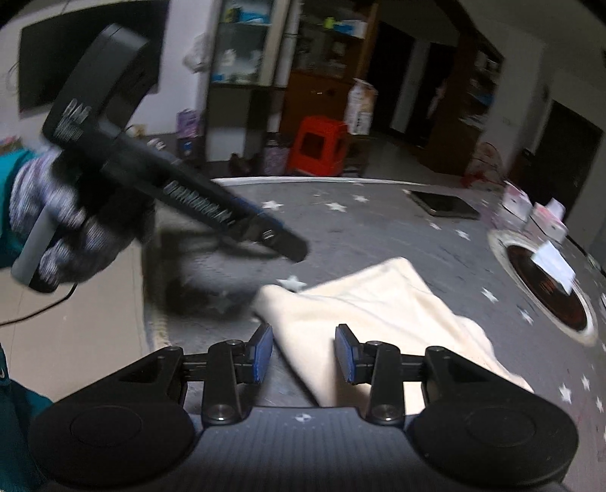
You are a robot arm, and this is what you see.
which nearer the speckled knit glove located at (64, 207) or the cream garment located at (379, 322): the speckled knit glove
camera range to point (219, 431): 4.9cm
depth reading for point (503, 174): 312.9cm
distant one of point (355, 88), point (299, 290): point (355, 88)
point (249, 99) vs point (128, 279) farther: point (249, 99)
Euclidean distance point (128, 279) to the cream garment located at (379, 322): 112.0cm
